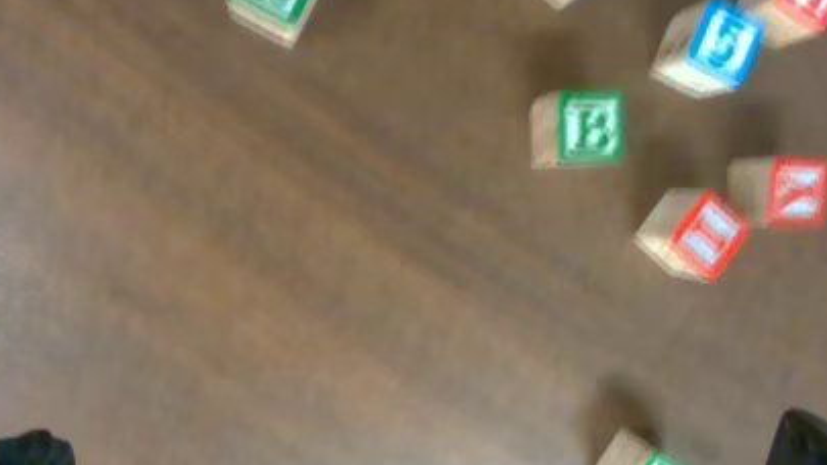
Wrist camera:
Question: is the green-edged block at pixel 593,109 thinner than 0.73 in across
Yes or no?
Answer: No.

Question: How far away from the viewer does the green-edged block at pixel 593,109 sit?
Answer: Approximately 11.3 in.

